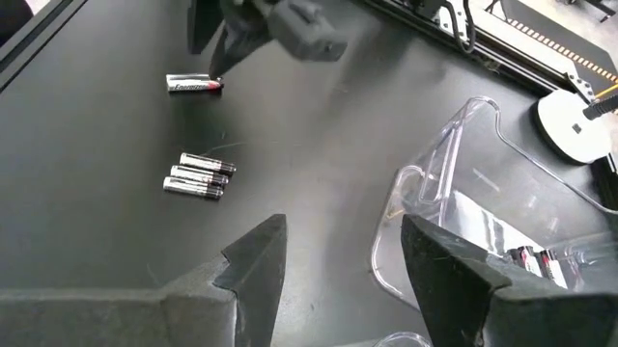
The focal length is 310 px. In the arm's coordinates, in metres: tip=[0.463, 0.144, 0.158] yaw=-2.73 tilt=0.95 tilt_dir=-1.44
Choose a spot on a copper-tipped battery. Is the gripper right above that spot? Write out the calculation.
Copper-tipped battery: pixel (177, 184)
Spot straight below the gripper: (253, 297)
Error right in the picture ≈ -0.070 m
Error up in the picture ≈ 0.079 m
Picture right, in the arm's axes = (cos(yaw), sin(yaw)) = (cos(-2.73), sin(-2.73)) = (-0.916, -0.400)
Picture up, in the arm's axes = (-sin(yaw), cos(yaw)) = (0.400, -0.916)
Move = error right × picture right + error up × picture up = -0.070 × (-0.916, -0.400) + 0.079 × (0.400, -0.916) = (0.096, -0.044) m
Target = tip + move = (0.463, 0.144) + (0.096, -0.044) = (0.559, 0.100) m
Length of the move = √(0.096² + (-0.044)²) = 0.106 m
Lined up (within 0.02 m)? 0.106 ≥ 0.02, so no
